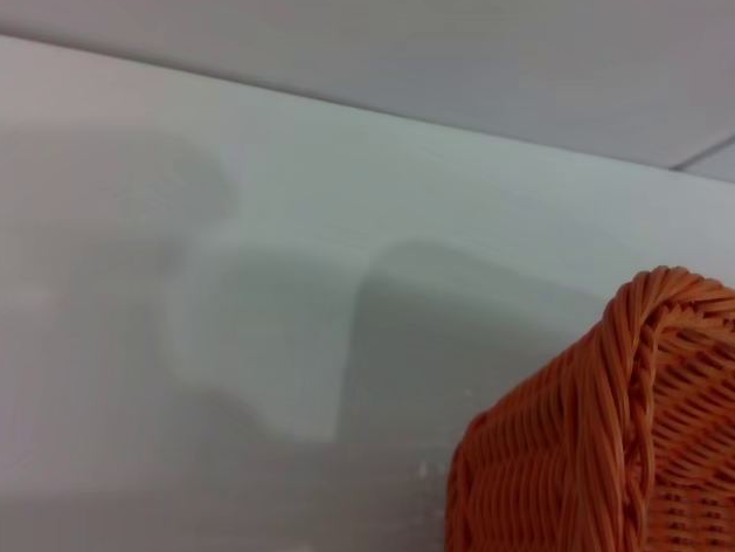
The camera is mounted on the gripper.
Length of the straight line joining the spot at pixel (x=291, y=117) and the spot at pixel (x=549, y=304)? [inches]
About 6.1 in
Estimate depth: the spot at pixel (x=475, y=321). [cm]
About 33.3 cm
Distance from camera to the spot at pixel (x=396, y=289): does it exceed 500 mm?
No
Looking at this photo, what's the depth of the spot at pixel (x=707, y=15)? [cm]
About 27.5 cm
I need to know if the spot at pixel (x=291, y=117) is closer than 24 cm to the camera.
No
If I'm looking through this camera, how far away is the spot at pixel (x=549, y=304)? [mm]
About 354 mm
